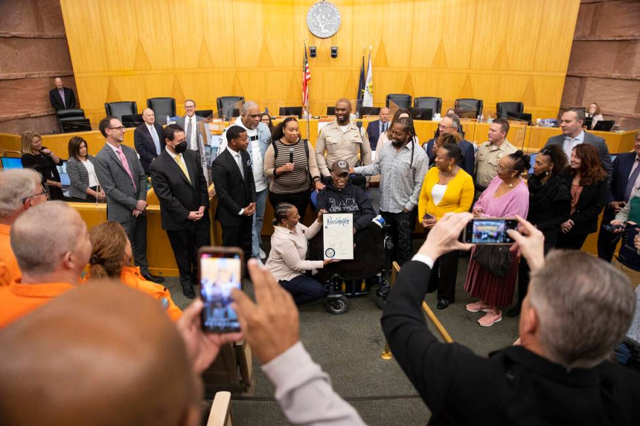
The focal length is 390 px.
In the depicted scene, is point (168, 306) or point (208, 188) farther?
point (208, 188)

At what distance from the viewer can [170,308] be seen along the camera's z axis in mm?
2129

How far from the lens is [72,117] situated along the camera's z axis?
880 cm

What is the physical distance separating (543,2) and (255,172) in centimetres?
1001

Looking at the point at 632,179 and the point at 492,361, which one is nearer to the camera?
the point at 492,361

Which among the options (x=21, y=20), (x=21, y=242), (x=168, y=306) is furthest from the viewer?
(x=21, y=20)

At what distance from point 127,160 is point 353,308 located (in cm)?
274

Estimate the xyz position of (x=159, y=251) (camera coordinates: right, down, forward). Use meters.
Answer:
(-1.84, 0.44, 4.50)

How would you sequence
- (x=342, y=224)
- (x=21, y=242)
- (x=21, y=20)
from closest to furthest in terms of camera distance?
(x=21, y=242) < (x=342, y=224) < (x=21, y=20)

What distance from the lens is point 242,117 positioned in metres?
4.66

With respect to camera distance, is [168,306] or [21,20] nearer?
[168,306]

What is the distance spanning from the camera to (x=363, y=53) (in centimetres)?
1167

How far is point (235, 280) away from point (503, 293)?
11.0 ft

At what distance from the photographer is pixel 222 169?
398 cm

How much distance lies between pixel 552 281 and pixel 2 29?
1122cm

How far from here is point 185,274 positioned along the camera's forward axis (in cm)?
415

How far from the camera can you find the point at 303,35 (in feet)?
37.7

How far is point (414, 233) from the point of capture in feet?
17.9

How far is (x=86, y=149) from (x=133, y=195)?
968mm

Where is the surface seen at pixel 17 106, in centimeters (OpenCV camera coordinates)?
(-681, -241, 885)

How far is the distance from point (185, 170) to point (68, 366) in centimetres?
358

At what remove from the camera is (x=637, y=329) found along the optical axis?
8.06 feet

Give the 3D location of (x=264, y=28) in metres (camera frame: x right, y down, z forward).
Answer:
(-1.60, -5.30, 11.27)
